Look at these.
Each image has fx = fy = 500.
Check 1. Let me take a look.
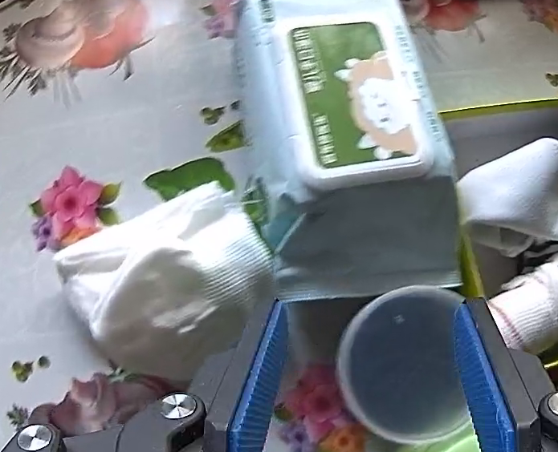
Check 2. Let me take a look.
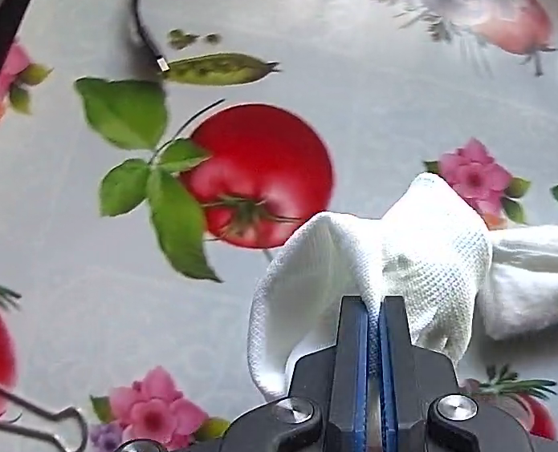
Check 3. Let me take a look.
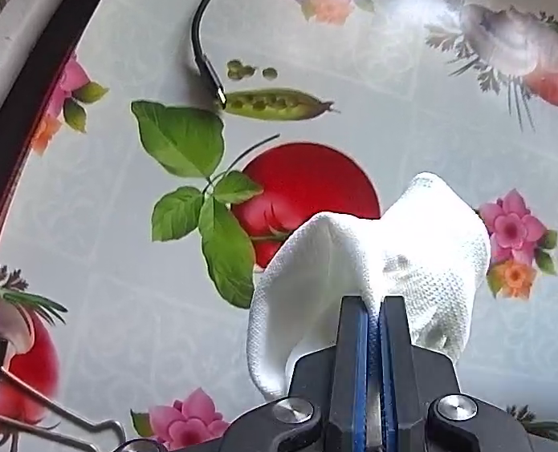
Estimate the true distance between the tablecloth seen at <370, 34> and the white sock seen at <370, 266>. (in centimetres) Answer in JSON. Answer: {"result_cm": 18.1}
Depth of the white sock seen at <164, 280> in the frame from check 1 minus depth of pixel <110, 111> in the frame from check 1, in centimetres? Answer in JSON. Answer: {"result_cm": -7.7}
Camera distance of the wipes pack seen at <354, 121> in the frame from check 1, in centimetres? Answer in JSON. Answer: {"result_cm": 22.0}
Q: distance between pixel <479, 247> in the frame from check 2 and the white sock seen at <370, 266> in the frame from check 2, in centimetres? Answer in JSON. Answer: {"result_cm": 4.5}
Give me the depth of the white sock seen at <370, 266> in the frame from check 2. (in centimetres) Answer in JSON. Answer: {"result_cm": 11.8}
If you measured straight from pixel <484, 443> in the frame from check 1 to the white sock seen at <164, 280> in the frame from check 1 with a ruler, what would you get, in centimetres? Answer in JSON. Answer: {"result_cm": 15.6}
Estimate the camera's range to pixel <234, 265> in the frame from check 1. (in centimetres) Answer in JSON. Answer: {"result_cm": 21.8}
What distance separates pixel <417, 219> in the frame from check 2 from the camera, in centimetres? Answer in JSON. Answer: {"result_cm": 13.9}
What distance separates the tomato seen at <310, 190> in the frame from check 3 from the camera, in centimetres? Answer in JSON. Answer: {"result_cm": 23.0}
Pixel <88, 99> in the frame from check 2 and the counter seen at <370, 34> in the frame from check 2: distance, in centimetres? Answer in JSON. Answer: {"result_cm": 14.8}
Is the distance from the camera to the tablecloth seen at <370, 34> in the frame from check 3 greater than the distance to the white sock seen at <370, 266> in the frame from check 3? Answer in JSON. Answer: {"result": true}
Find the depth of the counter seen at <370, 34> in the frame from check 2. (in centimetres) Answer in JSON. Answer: {"result_cm": 24.4}
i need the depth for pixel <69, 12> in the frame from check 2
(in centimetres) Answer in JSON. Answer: {"result_cm": 21.6}
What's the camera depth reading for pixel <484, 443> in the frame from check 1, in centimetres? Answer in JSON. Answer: {"result_cm": 8.3}
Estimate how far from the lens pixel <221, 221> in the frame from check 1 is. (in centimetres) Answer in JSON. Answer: {"result_cm": 23.0}
